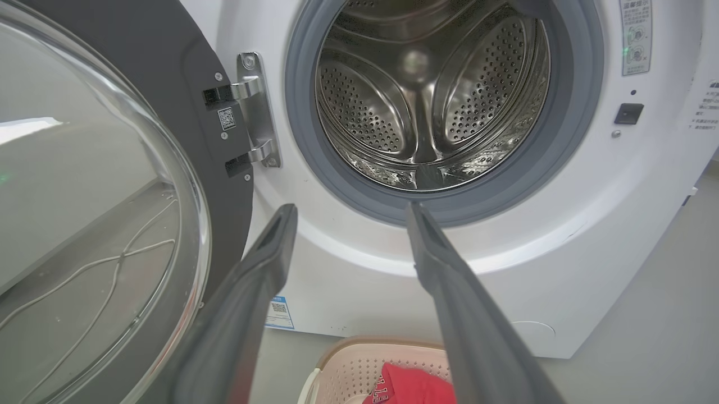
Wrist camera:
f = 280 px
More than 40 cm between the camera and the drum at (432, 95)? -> Yes.
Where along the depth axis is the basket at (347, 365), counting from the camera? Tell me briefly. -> 44.5 cm, roughly.
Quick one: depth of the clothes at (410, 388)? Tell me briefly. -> About 40.8 cm from the camera.
